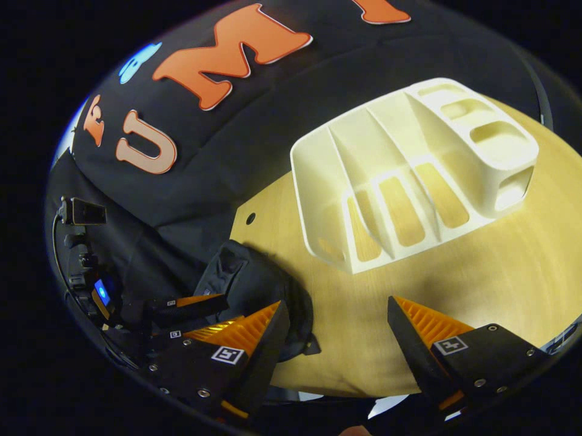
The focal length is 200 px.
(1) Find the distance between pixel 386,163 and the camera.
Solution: Around 35.1 cm.
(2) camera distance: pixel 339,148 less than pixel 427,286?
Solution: no
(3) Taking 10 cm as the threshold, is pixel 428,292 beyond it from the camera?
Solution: yes
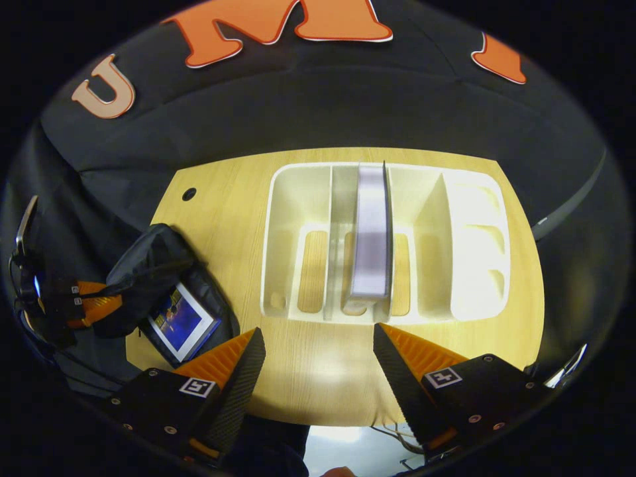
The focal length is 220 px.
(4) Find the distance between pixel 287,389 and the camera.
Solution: Around 30.5 cm.
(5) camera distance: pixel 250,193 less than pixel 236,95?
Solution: no
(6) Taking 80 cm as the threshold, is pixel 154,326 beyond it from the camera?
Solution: no
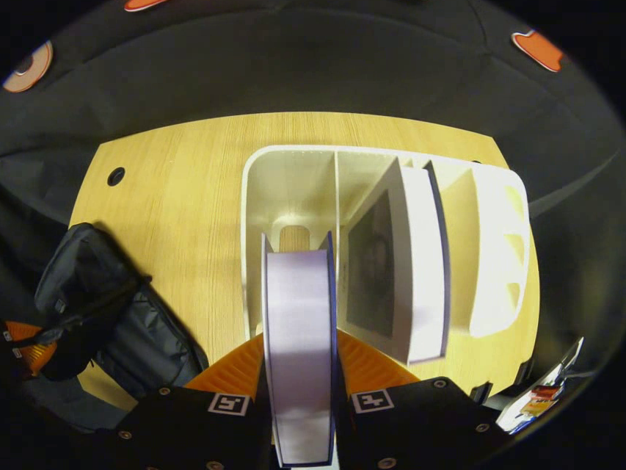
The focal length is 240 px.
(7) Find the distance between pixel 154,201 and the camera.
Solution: Around 37.8 cm.
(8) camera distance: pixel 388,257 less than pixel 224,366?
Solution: no
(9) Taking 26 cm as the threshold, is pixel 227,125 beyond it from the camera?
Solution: yes
